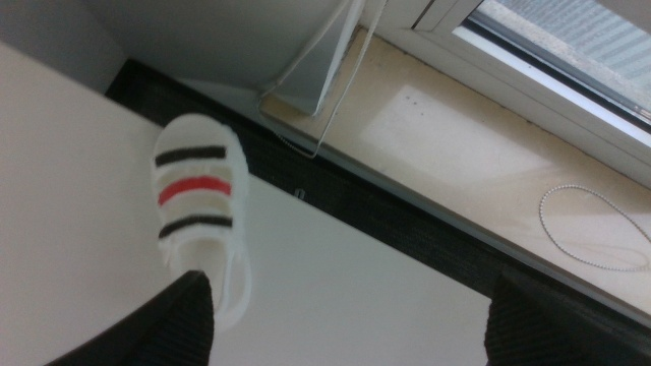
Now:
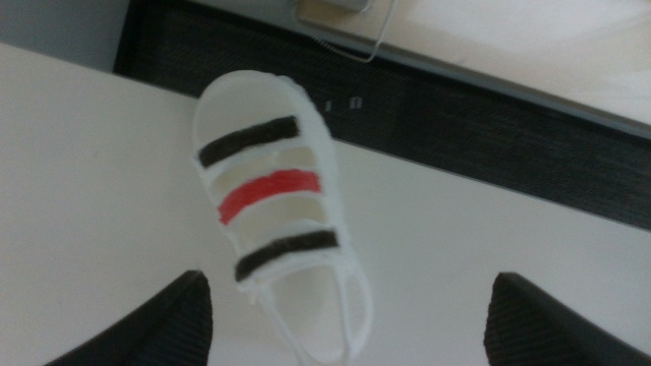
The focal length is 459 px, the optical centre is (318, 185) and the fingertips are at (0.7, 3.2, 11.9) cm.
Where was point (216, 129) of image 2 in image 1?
[171, 144]
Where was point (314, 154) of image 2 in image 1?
[233, 172]
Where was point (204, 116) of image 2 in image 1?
[166, 135]
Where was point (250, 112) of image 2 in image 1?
[197, 138]
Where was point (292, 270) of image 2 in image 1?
[197, 236]
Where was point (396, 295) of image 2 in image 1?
[273, 297]
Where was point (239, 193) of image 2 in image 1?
[176, 185]
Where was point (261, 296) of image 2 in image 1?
[173, 255]
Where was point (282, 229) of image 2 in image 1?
[198, 209]
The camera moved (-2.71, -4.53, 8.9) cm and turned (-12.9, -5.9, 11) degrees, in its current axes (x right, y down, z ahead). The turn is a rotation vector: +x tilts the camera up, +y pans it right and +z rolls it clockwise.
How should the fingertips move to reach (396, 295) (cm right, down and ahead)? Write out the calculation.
Match in image 1: (273, 297)
Lens distortion: small
Corrected for the turn = (273, 297) rotated by (12.9, 5.9, -11) degrees = (333, 194)
Shift in y = 194 - 295 = -101 px
Pixels from centre = 194 - 185 = 9 px
Depth = (focal length * move down - pixels from centre * move ahead) / shift = (459 * (-4.53) - 9 * 8.9) / (-101) = (-2079.27 - 80.1) / (-101) = -2159.37 / (-101) = 21.4 cm
Right of the camera = (x - centre x) * depth / focal length = (396 - 318) * 21.4 / 459 = 3.6 cm
Down from the camera = (y - centre y) * depth / focal length = (295 - 185) * 21.4 / 459 = 5.1 cm
Offset = (right, down, depth) - fingertips = (3.6, 5.1, 21.4) - (0.7, 3.2, 11.9) = (2.9, 1.9, 9.5) cm
Is that point where the fingertips would close? no
